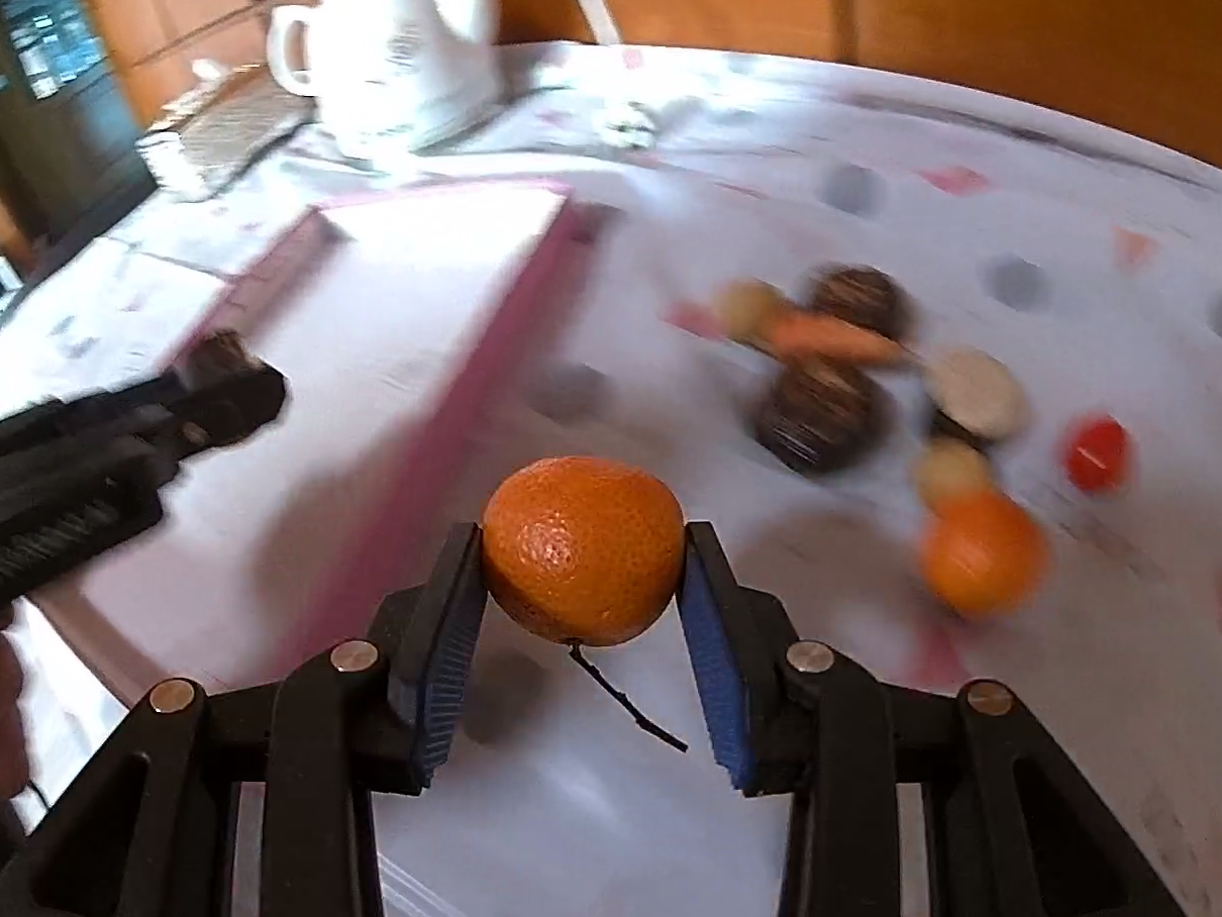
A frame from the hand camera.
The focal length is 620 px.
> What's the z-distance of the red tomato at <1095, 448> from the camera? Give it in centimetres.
I'd estimate 16.0 centimetres.
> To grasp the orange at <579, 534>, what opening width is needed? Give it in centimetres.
Something like 3.6 centimetres.
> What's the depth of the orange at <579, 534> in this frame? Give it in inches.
I'd say 4.0 inches.
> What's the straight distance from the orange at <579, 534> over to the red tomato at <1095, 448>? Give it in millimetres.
Somewhere around 188 millimetres.
